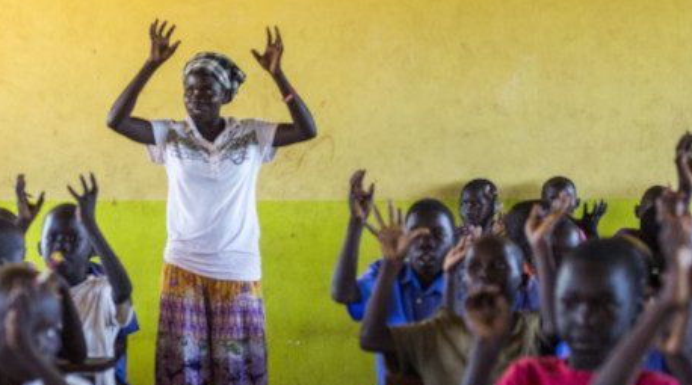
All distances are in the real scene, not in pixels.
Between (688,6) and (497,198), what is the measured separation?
3.95ft

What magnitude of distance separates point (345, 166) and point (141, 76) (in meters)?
1.59

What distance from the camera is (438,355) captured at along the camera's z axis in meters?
3.86

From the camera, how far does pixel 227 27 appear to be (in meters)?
7.01

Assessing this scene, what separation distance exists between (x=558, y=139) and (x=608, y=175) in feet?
0.90

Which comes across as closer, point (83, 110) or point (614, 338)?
point (614, 338)

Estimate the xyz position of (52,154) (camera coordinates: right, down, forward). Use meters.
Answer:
(-1.31, -0.17, 7.04)

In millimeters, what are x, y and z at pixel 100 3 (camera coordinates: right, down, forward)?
(-1088, -838, 7025)

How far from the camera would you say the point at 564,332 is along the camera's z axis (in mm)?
3060

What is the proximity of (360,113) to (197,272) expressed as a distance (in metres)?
1.56

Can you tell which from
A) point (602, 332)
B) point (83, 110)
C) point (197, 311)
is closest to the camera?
point (602, 332)

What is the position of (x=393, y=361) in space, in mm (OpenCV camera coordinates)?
(122, 436, 4108)

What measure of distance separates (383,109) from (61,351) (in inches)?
144

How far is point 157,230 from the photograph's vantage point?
23.1 ft

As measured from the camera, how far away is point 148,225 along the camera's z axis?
705 cm

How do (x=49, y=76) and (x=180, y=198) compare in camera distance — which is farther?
(x=49, y=76)

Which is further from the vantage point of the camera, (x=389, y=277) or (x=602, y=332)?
(x=389, y=277)

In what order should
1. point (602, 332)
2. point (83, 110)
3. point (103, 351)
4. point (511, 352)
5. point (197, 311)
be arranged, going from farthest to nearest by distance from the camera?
point (83, 110)
point (197, 311)
point (103, 351)
point (511, 352)
point (602, 332)

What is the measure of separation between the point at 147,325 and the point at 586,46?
2.32 metres

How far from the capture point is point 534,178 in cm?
715

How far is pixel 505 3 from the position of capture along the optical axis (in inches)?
280

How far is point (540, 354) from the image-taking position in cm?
369

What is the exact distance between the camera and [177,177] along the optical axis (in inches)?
230
